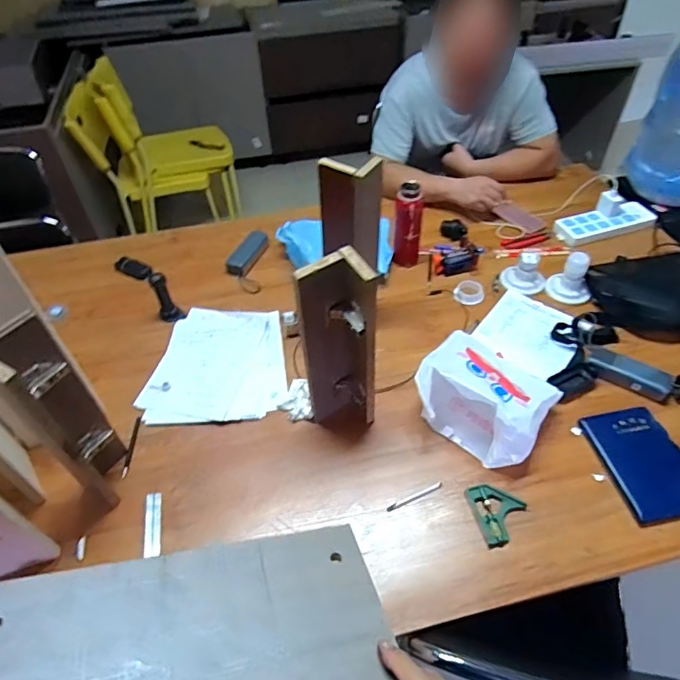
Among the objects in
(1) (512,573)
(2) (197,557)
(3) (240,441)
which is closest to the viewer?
(2) (197,557)

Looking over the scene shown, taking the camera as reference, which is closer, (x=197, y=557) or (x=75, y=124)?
(x=197, y=557)

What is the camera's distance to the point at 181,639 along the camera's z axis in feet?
1.583

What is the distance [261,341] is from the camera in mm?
1141

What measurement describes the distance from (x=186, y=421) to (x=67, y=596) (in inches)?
20.22

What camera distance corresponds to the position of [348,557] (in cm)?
59.5

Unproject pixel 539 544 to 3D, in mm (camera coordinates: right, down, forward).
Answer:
(333, 343, 827)

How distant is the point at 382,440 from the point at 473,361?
0.769 feet

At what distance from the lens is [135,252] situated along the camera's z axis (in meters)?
1.382

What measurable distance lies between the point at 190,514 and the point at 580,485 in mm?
705

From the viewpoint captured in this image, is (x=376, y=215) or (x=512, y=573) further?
(x=376, y=215)

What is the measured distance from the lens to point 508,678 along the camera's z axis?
0.716 metres

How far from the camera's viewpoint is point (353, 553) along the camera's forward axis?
1.968 feet

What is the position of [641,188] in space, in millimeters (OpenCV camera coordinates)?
(872, -437, 1430)

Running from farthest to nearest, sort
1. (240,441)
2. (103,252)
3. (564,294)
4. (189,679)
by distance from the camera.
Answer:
1. (103,252)
2. (564,294)
3. (240,441)
4. (189,679)

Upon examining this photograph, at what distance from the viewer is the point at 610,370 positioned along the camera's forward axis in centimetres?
102.9

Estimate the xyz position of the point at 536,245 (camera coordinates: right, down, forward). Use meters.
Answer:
(0.546, -0.262, 1.373)

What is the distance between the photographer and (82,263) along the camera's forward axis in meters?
1.324

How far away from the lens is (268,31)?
2.522 metres

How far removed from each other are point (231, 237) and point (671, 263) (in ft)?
3.795

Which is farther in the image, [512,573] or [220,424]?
[220,424]

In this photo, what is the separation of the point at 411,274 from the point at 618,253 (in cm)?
55.0

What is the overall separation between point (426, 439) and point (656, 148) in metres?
1.080
